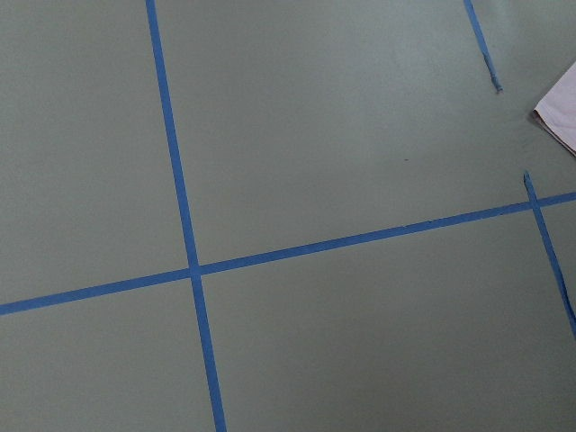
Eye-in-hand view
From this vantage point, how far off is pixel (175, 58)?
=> Roughly 0.484 m.
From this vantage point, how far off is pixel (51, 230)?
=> Roughly 0.429 m.
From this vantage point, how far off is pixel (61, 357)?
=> Roughly 0.406 m.
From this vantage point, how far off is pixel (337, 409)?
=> Roughly 0.424 m.
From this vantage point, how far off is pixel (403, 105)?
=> Roughly 0.505 m.
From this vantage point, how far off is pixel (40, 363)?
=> Roughly 0.403 m.
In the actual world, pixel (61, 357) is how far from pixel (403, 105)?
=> Roughly 0.461 m.
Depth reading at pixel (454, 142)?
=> Roughly 0.502 m.
